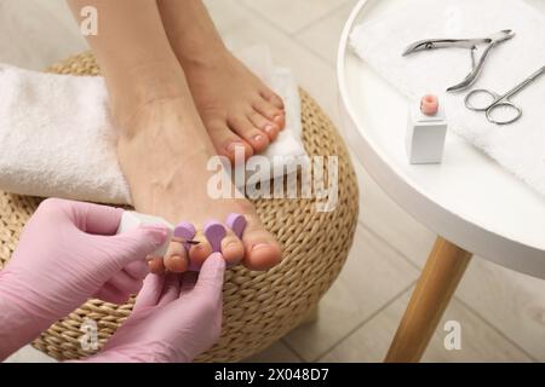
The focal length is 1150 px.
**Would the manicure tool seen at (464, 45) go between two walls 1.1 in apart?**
no

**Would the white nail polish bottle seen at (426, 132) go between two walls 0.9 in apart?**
no

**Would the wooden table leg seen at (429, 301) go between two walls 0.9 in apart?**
no

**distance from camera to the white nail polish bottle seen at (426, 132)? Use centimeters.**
~107.6 cm

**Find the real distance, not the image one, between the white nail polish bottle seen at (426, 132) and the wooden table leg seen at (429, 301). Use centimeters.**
~26.1 cm

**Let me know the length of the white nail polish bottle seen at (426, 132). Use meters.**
~0.064 m

